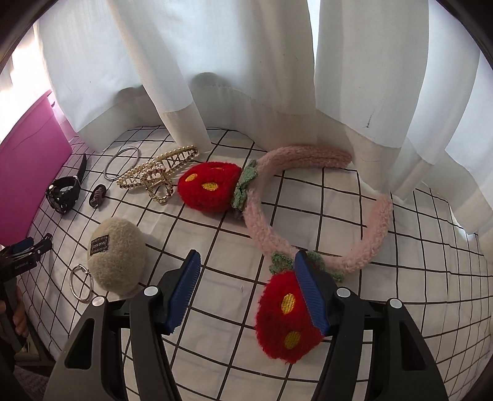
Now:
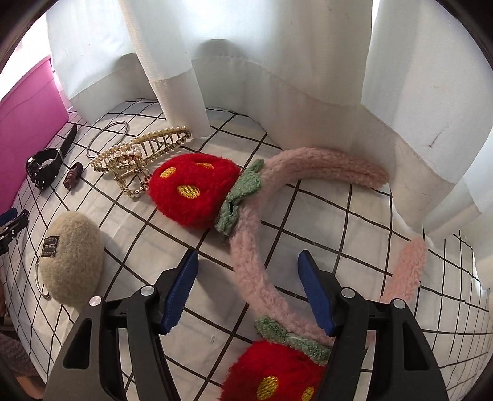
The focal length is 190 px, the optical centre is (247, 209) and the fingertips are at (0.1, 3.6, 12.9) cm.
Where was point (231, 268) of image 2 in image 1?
[246, 234]
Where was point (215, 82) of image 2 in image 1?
[208, 107]
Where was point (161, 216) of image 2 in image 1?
[189, 210]
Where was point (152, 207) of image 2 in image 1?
[179, 206]
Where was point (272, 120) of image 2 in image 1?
[256, 131]
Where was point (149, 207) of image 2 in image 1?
[177, 207]
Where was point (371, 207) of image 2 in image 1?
[341, 181]
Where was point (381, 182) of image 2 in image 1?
[346, 161]
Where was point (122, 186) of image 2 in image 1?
[152, 194]
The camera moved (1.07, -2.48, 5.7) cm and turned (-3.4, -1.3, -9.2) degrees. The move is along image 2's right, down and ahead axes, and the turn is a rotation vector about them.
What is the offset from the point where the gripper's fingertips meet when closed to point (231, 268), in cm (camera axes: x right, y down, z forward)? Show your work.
Same point in image 1: (246, 234)
Lens distortion: small
With the camera's turn undone = (246, 234) rotated by (3.4, 1.3, 9.2) degrees = (247, 223)
Parallax in y = 223 - 268 = -45 px
Pixels from centre = 223 - 209 = 14 px
Depth = (focal length * move down - pixels from centre * move ahead) / parallax = (190 * (-2.48) - 14 * 5.7) / (-45) = (-471.2 - 79.8) / (-45) = -551 / (-45) = 12.2 cm
Right of the camera = (x - centre x) * depth / focal length = (231 - 247) * 12.2 / 190 = -1.0 cm
Down from the camera = (y - centre y) * depth / focal length = (268 - 209) * 12.2 / 190 = 3.8 cm
From the fingertips = (right, down, depth) - fingertips = (-1.0, 3.8, 12.2) - (0.1, 3.6, 12.9) = (-1.1, 0.2, -0.7) cm
Between the fingers? yes
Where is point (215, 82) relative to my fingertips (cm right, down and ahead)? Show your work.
Same point in image 1: (208, 107)
Lens distortion: too large to triangulate
Depth ≈ 18.3 cm
Right of the camera ≈ -3.8 cm
Down from the camera ≈ -14.9 cm
From the fingertips = (right, down, depth) - fingertips = (-3.8, -14.9, 18.3) - (0.1, 3.6, 12.9) = (-3.9, -18.5, 5.4) cm
Between the fingers? no
